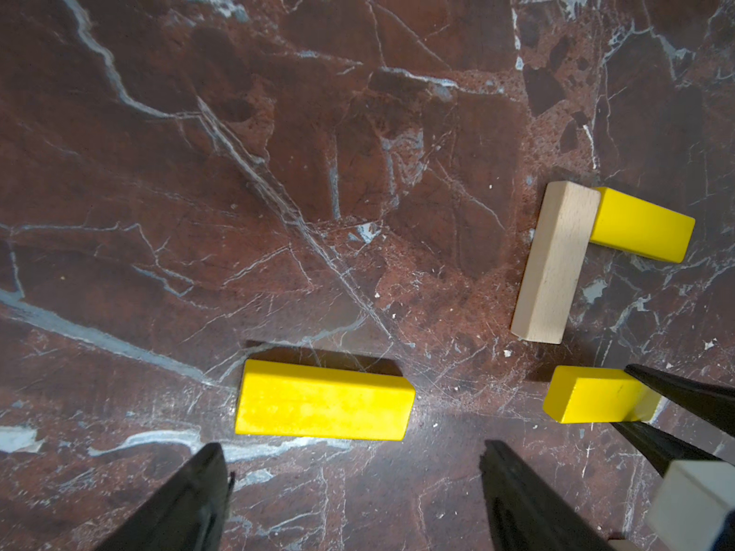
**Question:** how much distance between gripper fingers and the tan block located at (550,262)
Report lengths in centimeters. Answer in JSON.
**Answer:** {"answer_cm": 15.7}

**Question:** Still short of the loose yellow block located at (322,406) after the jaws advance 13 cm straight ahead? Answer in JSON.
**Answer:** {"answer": false}

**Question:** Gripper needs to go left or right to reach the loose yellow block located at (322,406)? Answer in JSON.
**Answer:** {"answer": "left"}

